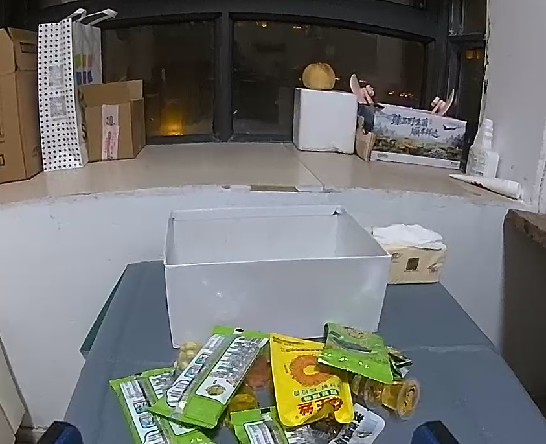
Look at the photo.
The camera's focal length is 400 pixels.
Input: How much distance lies between the open white box at 277,291 and the tissue box at 413,255, point to point (millimeters)? Digits only.
Output: 297
Input: How far away does the tissue box at 413,255 sit from the point where this was shot (millimeters)? Digits only.
Output: 657
Input: please estimate depth for the grey table at 484,443
Report lengths in millimeters. Digits only.
Output: 342
Input: Camera distance of the white sachet at 358,430 (millimeters)? Digits only.
Output: 362
Input: From where this photo was taken, how far away is the small green bag at 355,351 (millimeters)? Digits only.
Output: 399
Input: Estimate the distance between the camera and the yellow sunflower-seed bag at 309,382. Report lengths in millimeters. Digits only.
Output: 376
Input: Between the open white box at 277,291 and the point at 223,86, which is further from where the shot was taken?
Output: point at 223,86
